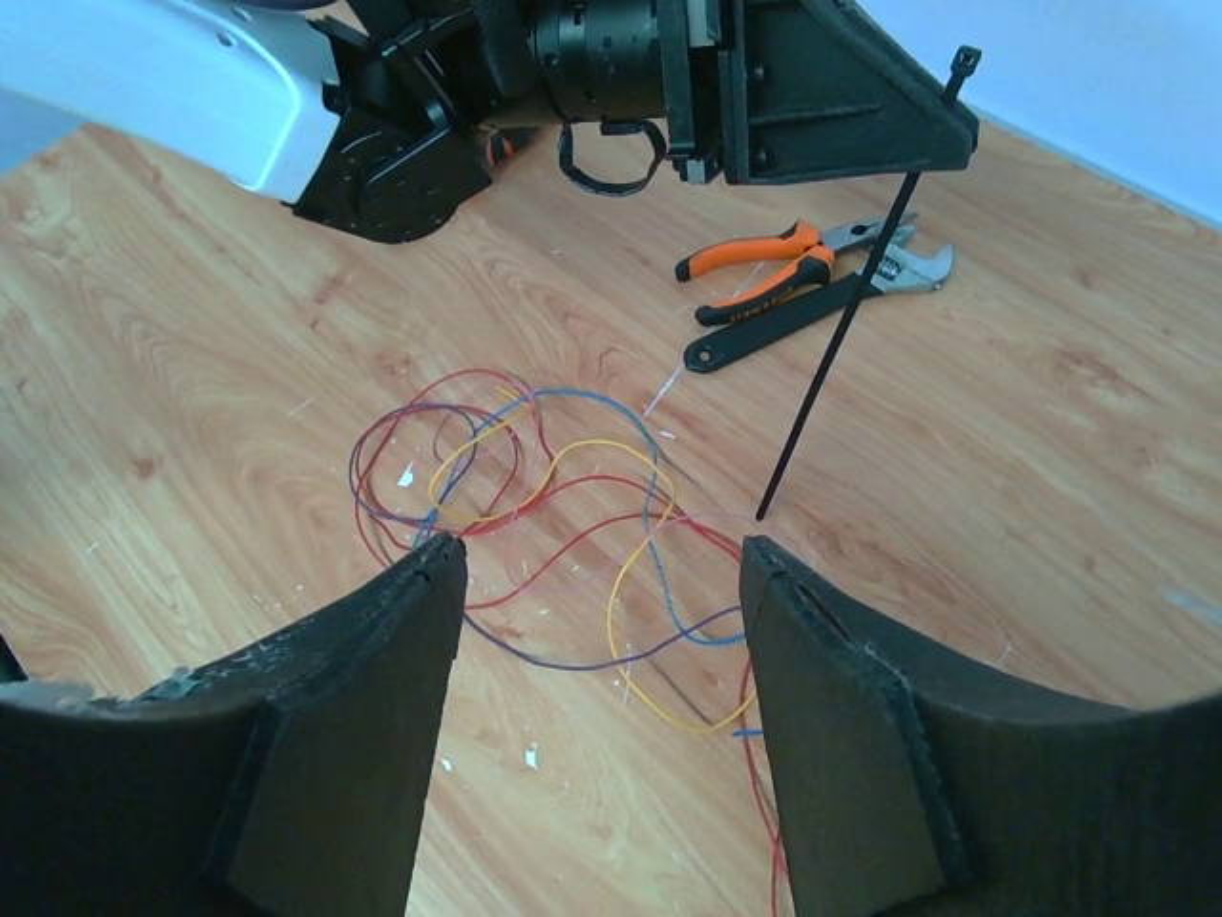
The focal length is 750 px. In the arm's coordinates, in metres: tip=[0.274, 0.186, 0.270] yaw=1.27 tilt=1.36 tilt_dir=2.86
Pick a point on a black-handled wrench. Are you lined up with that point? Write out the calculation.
Black-handled wrench: at (804, 316)
Where the gripper would land, going straight down: (631, 731)
Gap right in the picture: about 0.114 m
Gap up in the picture: about 0.245 m
Picture right, in the arm's axes = (cos(yaw), sin(yaw)) = (cos(1.27), sin(1.27)) = (0.296, 0.955)
Picture up, in the arm's axes = (-sin(yaw), cos(yaw)) = (-0.955, 0.296)
Move = gap right * picture right + gap up * picture up = 0.114 * (0.296, 0.955) + 0.245 * (-0.955, 0.296) = (-0.200, 0.181) m
Target = tip + move = (0.274, 0.186) + (-0.200, 0.181) = (0.074, 0.367) m
Length of the move = sqrt((-0.200)^2 + 0.181^2) = 0.270 m
Lined up (within 0.02 m)? 0.270 >= 0.02, so no
